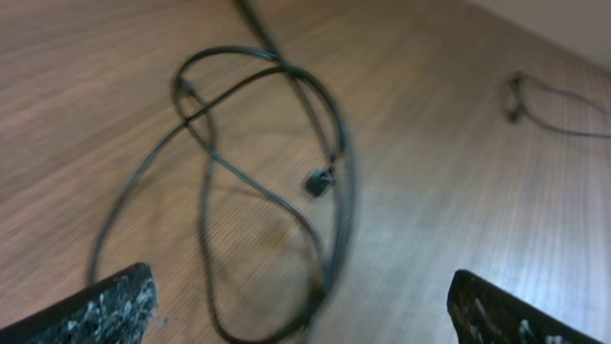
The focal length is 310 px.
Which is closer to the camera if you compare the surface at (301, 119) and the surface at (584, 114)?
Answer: surface at (301, 119)
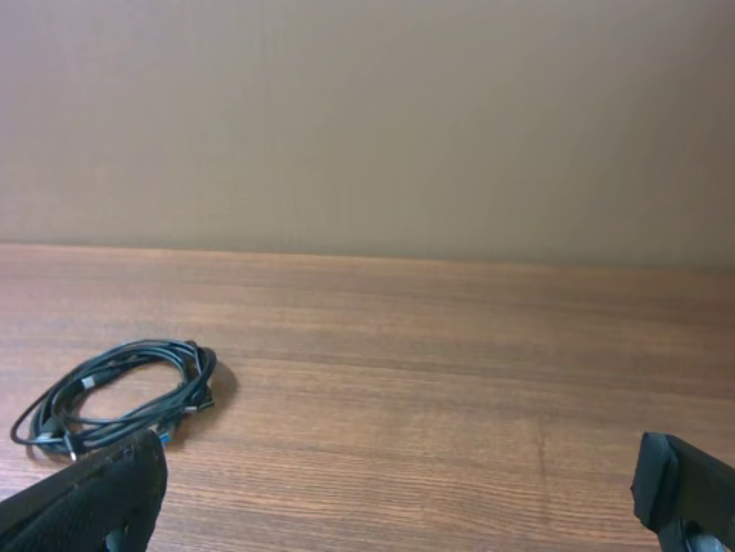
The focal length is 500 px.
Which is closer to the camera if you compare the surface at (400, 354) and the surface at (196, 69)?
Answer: surface at (400, 354)
